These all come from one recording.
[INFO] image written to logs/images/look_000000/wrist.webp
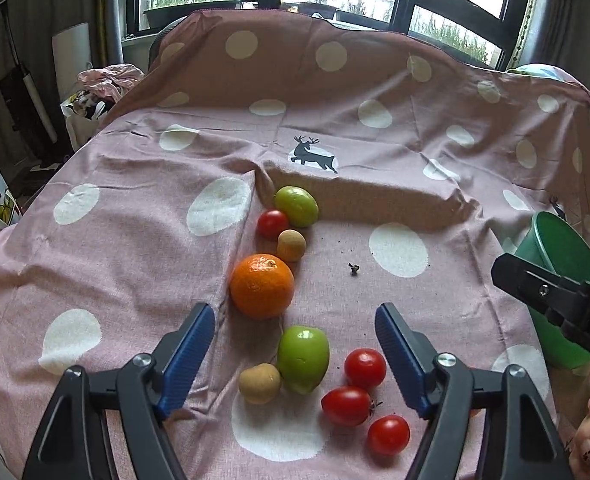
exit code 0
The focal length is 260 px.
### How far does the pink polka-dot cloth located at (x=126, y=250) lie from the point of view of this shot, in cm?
Somewhere near 20.8 cm.

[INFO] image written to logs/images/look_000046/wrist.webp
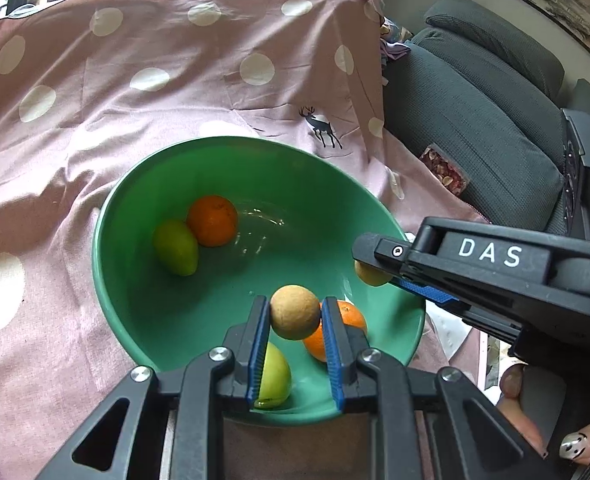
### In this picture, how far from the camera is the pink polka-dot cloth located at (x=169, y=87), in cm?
33.7 cm.

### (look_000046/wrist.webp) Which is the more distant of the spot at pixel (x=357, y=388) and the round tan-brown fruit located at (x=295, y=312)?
The round tan-brown fruit located at (x=295, y=312).

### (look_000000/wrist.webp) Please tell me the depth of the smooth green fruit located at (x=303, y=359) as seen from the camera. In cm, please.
Its depth is about 14.3 cm.

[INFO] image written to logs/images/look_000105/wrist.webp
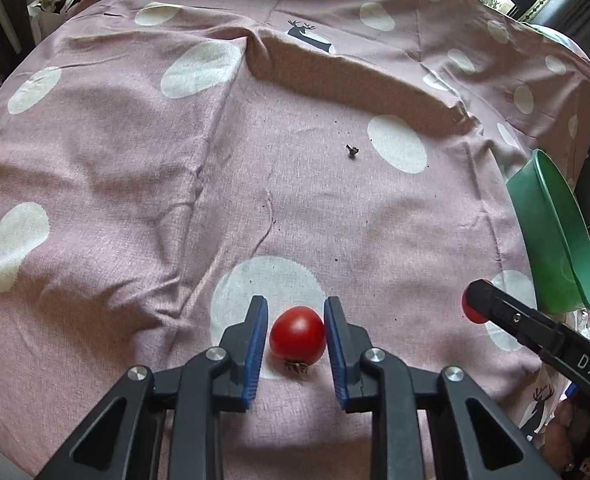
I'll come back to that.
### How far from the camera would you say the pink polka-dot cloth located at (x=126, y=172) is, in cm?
Estimated at 12.4 cm.

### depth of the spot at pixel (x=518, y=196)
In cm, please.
The camera is 19.6 cm from the spot at pixel (x=518, y=196).

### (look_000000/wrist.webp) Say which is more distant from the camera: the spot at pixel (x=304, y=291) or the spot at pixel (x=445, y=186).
My answer is the spot at pixel (x=445, y=186).

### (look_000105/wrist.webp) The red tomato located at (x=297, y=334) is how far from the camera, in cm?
10.9 cm from the camera.

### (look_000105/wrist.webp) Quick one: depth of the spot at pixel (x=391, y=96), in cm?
Somewhere near 22.1 cm.

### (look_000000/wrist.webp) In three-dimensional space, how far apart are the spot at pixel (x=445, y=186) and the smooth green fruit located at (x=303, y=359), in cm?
I get 27.3 cm.

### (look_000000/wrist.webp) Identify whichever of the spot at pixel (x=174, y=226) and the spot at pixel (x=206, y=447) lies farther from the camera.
It's the spot at pixel (x=174, y=226).

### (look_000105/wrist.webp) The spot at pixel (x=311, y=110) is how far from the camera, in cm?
Around 20.1 cm.

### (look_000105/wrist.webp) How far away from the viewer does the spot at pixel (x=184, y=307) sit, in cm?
Depth: 10.3 cm.

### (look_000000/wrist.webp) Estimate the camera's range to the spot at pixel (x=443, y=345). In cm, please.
About 18.3 cm from the camera.

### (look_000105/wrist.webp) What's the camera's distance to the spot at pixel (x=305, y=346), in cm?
It's roughly 10.8 cm from the lens.

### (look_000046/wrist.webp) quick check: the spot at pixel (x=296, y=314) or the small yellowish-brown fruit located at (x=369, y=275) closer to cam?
The spot at pixel (x=296, y=314).

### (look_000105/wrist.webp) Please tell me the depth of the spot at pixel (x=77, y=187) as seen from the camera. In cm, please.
That's 12.3 cm.

